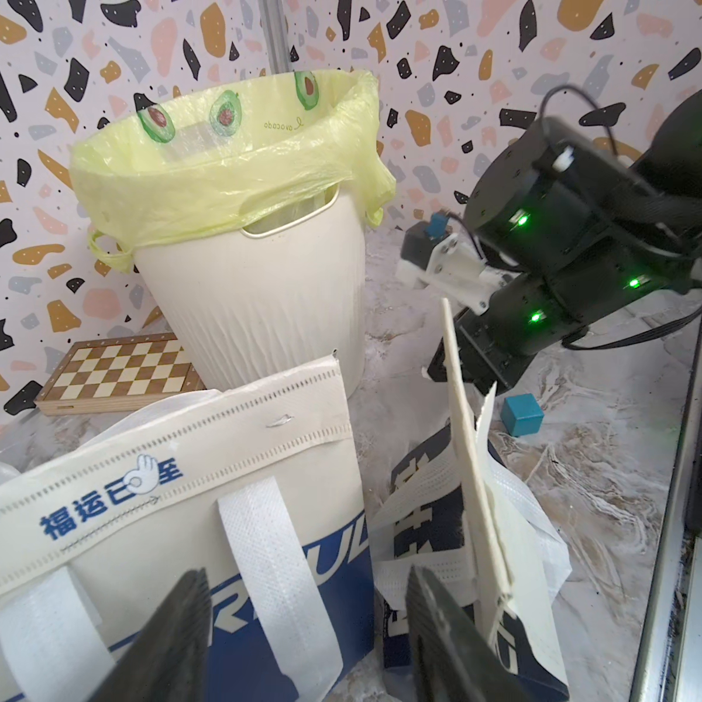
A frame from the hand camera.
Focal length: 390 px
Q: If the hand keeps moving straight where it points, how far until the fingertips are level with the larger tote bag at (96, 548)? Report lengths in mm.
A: roughly 42 mm
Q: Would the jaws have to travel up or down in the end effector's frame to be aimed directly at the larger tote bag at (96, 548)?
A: down
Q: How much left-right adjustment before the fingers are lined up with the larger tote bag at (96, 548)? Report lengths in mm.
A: left 82 mm
